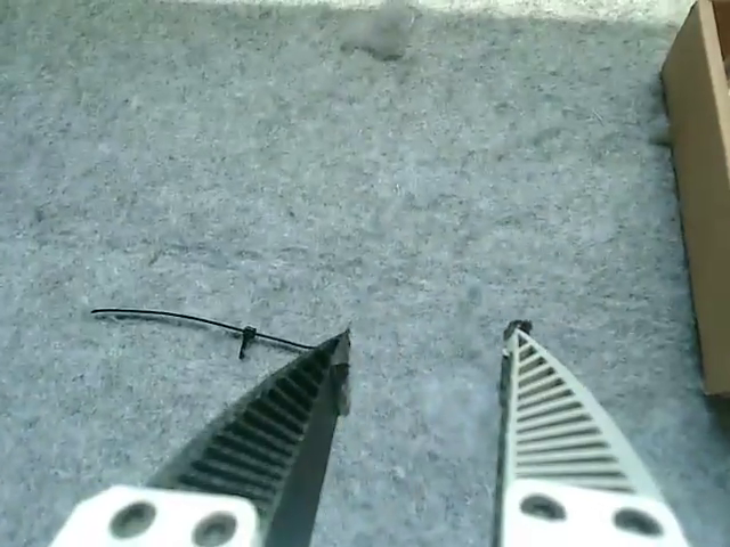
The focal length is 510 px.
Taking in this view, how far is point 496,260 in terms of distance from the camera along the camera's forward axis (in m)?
0.220

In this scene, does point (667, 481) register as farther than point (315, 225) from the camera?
No

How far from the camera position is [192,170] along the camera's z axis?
0.254m

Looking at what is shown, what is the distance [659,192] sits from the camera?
0.725 feet

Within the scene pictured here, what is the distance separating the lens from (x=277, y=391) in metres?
0.110

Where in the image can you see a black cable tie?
[248,334]

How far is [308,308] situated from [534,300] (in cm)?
9.5

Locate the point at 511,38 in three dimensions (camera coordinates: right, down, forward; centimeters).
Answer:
(7.2, -11.6, 25.4)

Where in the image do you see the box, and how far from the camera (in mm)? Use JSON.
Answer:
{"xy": [702, 171], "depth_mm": 201}

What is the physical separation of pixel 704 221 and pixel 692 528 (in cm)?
11.2

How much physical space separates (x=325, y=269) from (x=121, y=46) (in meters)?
0.179

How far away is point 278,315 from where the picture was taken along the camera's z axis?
225 millimetres

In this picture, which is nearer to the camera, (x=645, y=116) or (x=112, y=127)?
(x=645, y=116)

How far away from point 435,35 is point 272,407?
220 mm

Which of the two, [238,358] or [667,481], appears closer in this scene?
[667,481]

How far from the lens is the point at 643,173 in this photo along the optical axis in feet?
0.737

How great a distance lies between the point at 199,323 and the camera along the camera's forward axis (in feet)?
0.751

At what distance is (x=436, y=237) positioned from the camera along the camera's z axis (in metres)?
0.227

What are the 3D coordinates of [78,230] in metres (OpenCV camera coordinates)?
(-0.139, -0.021, 0.251)
